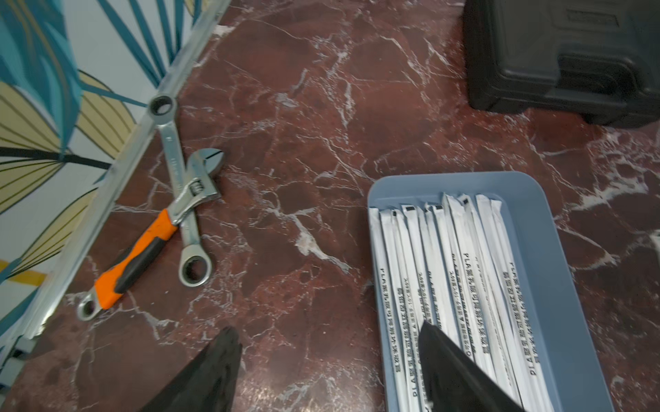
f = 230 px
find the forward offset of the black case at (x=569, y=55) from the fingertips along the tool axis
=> About 249mm.
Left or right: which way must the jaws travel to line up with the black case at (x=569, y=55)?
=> Right, that's it.
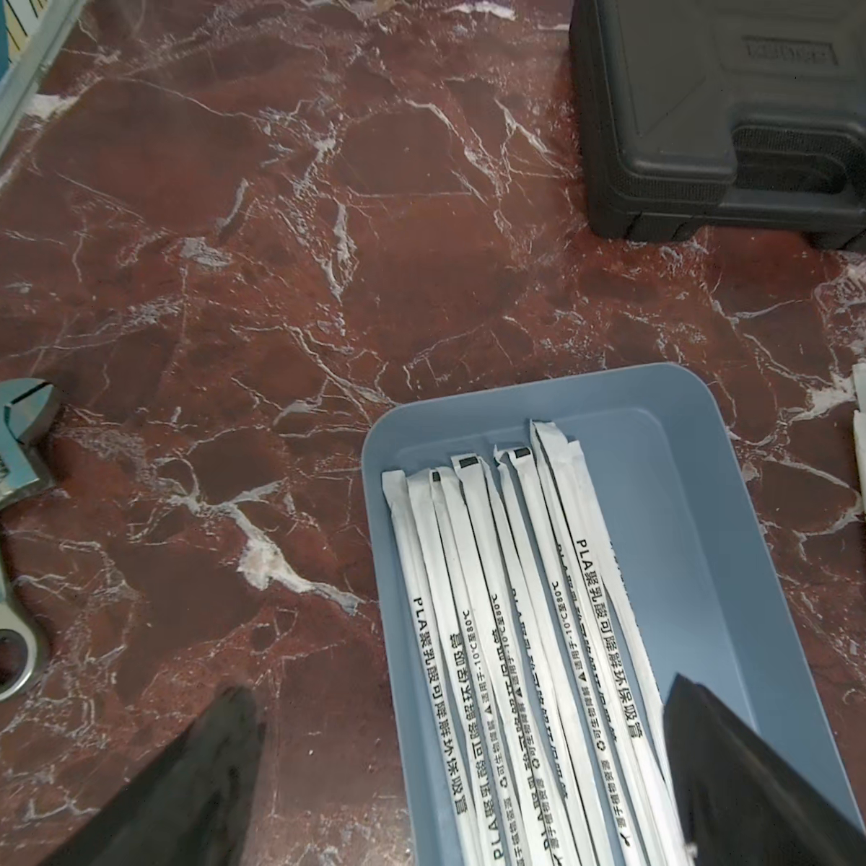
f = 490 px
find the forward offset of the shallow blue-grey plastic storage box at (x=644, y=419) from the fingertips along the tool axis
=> About 200mm.
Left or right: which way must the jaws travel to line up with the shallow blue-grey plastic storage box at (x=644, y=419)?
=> Right, that's it.
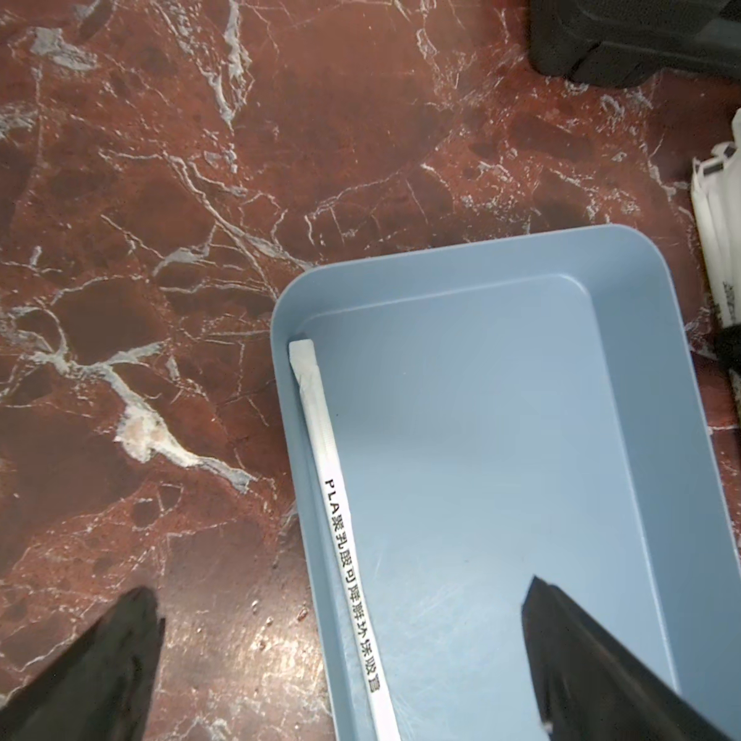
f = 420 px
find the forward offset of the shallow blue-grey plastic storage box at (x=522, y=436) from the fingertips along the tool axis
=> About 112mm.
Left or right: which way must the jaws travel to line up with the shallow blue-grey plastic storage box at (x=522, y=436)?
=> Right, that's it.
